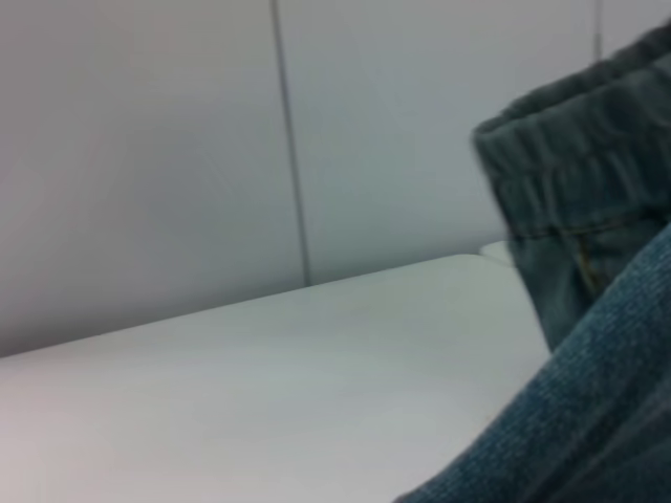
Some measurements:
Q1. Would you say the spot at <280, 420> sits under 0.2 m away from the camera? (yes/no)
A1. No.

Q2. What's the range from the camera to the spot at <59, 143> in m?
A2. 0.545 m.

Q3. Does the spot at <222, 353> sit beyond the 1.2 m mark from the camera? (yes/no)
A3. No.

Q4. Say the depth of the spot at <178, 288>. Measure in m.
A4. 0.624 m.

